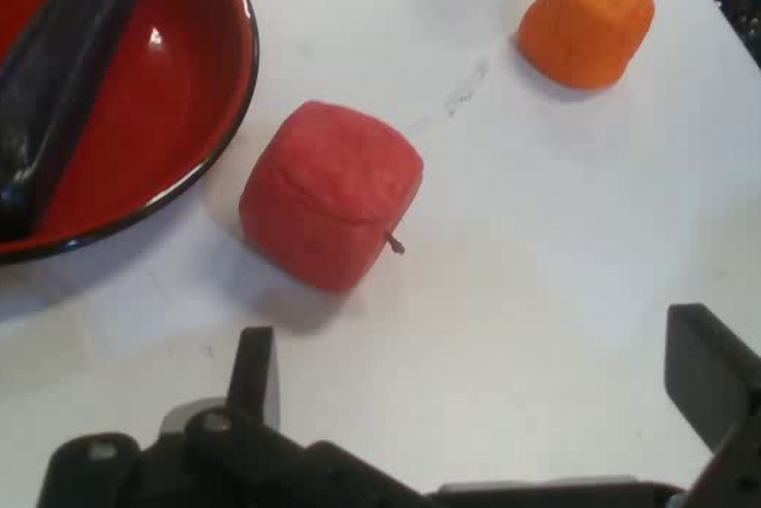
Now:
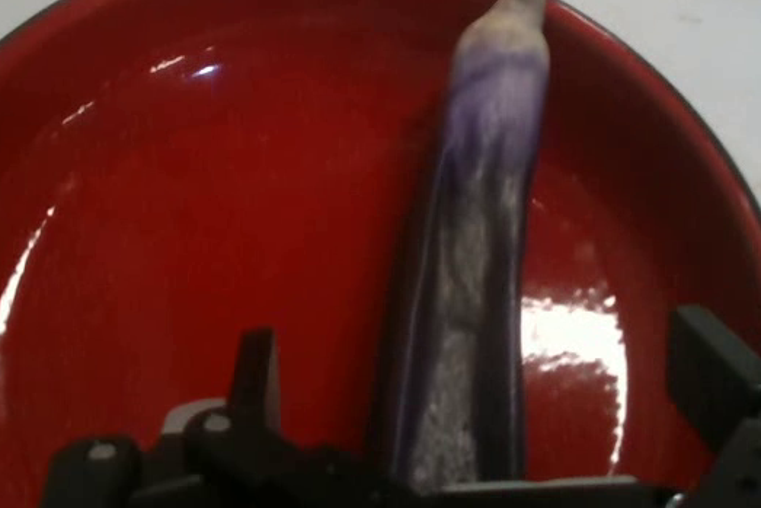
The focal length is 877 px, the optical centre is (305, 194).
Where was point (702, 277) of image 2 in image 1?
[224, 66]
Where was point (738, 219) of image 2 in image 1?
[241, 30]
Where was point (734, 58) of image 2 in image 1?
out of view
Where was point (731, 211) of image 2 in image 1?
[240, 27]
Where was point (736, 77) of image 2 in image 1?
out of view
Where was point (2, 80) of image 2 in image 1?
out of view
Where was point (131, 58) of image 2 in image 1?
out of view
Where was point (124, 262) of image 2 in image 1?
out of view
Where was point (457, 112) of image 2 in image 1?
out of view
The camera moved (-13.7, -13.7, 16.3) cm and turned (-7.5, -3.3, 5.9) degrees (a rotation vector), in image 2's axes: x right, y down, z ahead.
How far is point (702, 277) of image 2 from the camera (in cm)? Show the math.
Same point in image 1: (224, 66)
Lens distortion: small
Without the rotation = (224, 66) rotated by (7.5, 3.3, -5.9) degrees = (254, -47)
Disparity in x = 254 - 702 = -448 px
Pixels from centre = 254 - 305 = -51 px
Depth = (focal length * move right - pixels from centre * move ahead) / disparity = (877 * (-13.7) - (-51) * 16.3) / (-448) = (-12014.9 - (-831.3)) / (-448) = -11183.6 / (-448) = 25.0 cm
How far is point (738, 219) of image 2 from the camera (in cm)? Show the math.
Same point in image 1: (241, 30)
Lens distortion: small
Without the rotation = (241, 30) rotated by (7.5, 3.3, -5.9) degrees = (267, -86)
Disparity in x = 267 - 738 = -471 px
Pixels from centre = 267 - 305 = -38 px
Depth = (focal length * move right - pixels from centre * move ahead) / disparity = (877 * (-13.7) - (-38) * 16.3) / (-471) = (-12014.9 - (-619.4)) / (-471) = -11395.5 / (-471) = 24.2 cm
